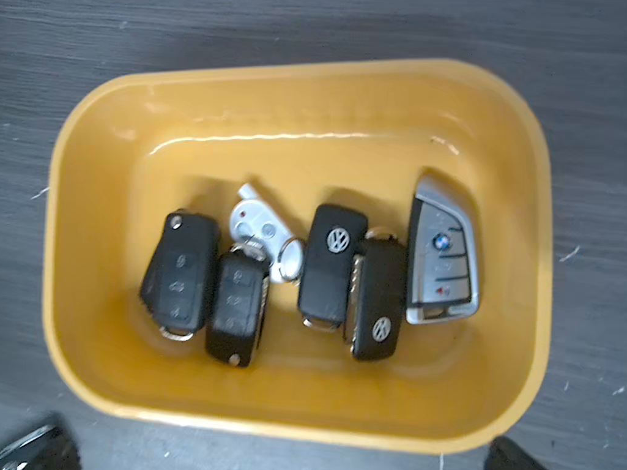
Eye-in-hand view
Q: If the key fob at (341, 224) were nudged slightly to the right from the camera's view, would the key fob and the black car key at (243, 278) end up closer together or further apart? Format: JSON
A: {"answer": "further apart"}
Q: If the robot visits the black car key at (243, 278) first and then the key fob, which way does it travel between them, left or right? Format: JSON
A: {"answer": "right"}
